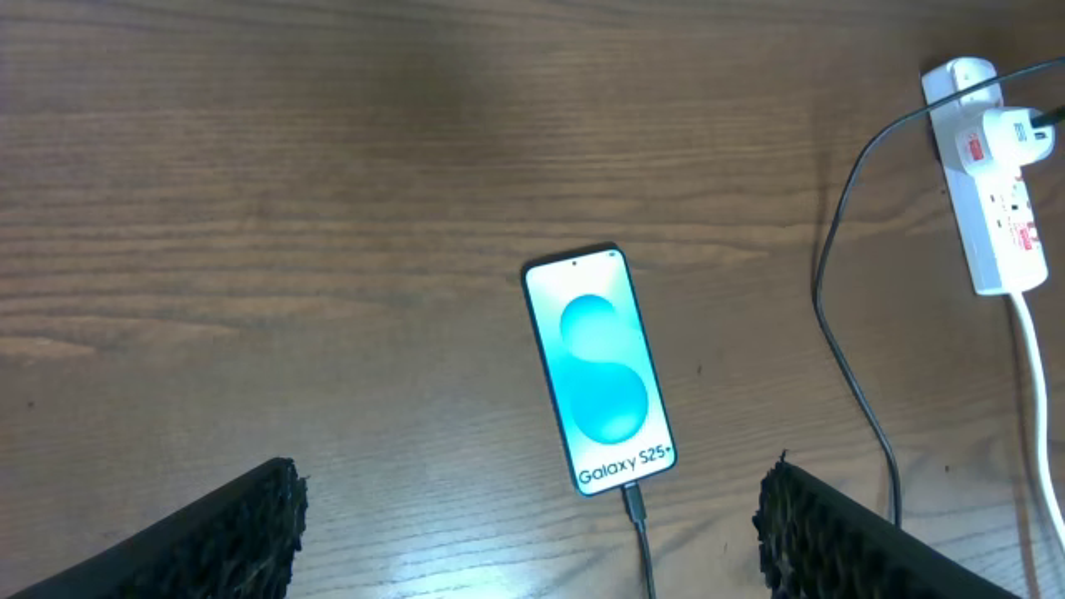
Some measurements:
### Would turning the camera to the right make the white adapter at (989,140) drift toward the edge of the frame?
No

### With pixel columns counted from the left edge, is the white adapter's column minus the centre column positive or negative?
Positive

